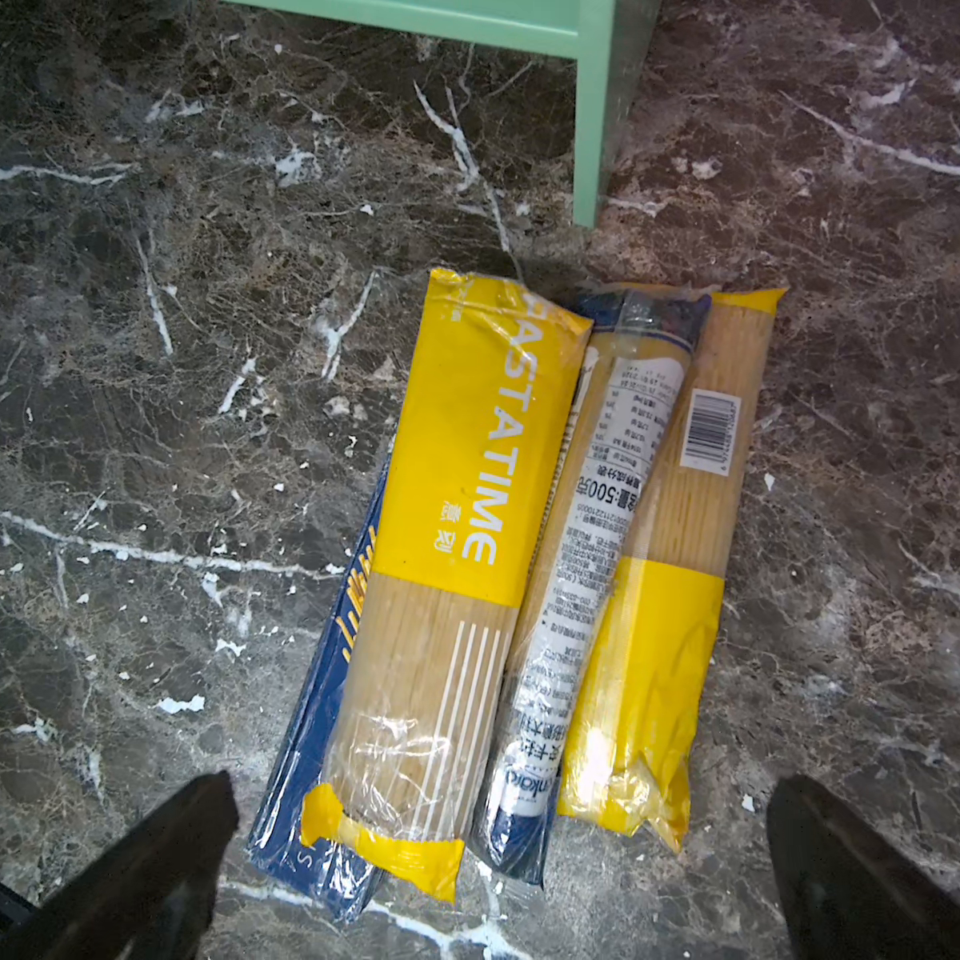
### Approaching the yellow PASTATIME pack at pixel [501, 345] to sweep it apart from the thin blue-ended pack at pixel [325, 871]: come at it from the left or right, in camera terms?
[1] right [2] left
2

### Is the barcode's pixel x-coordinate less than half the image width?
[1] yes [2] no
2

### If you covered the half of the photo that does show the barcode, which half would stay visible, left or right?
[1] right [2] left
2

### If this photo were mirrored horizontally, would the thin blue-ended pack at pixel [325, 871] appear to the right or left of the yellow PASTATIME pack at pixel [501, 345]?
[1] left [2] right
2

